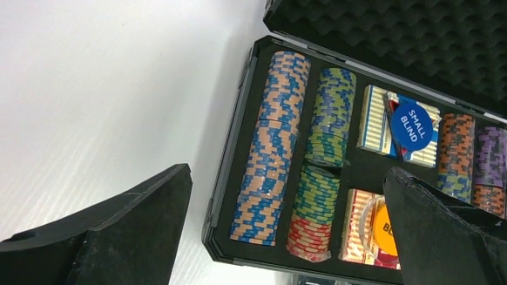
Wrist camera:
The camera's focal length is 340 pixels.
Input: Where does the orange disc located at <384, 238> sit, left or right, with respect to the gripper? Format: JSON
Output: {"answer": "right"}
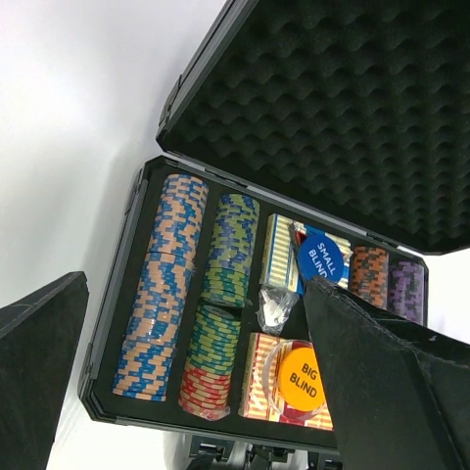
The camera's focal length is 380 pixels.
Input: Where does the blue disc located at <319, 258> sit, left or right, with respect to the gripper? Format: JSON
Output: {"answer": "right"}
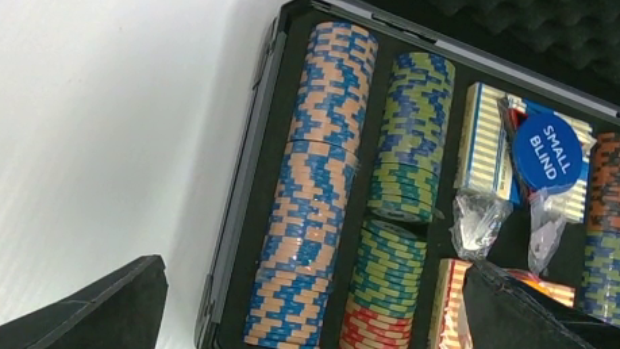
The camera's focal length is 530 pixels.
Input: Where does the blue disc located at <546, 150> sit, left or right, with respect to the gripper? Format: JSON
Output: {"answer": "right"}
